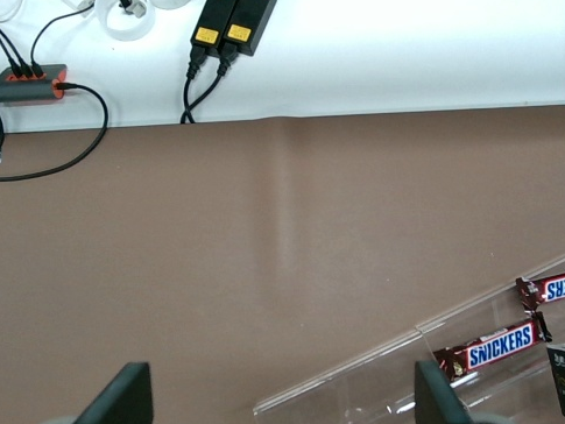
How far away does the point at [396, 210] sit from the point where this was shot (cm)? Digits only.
61.3
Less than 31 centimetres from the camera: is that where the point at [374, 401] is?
no
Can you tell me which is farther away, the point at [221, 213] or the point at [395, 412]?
point at [221, 213]
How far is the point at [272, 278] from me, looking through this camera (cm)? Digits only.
59.6
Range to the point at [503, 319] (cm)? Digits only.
55.8
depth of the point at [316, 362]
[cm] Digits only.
56.6
